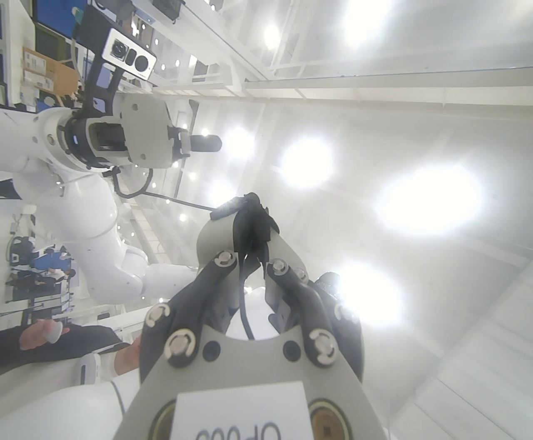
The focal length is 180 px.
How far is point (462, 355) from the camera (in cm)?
359.9
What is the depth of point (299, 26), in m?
4.263
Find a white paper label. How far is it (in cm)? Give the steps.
Position in the image: (275, 411)
Endpoints: (175, 410), (307, 410)
Size in the image = 307 - 175 = 132 px
True size ≈ 3.4 cm
Depth = focal length * true size / size in the image = 180 * 3.4 / 132 = 4.6 cm
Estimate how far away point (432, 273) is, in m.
3.658
